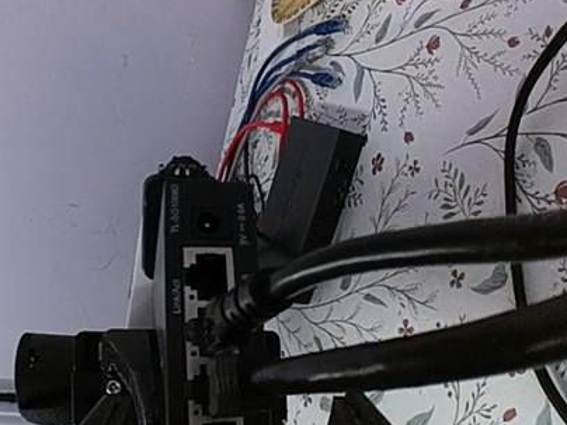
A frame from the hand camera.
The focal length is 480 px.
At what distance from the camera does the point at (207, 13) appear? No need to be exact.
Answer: The point at (207, 13) sits 752 millimeters from the camera.
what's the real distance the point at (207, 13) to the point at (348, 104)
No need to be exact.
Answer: Measured in 3D, the distance from the point at (207, 13) to the point at (348, 104) is 434 millimeters.
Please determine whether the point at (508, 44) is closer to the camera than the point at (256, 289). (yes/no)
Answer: no
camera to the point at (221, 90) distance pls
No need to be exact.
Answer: The point at (221, 90) is at a depth of 781 millimeters.
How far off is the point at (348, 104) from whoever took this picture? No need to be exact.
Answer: The point at (348, 104) appears at a camera distance of 438 millimeters.
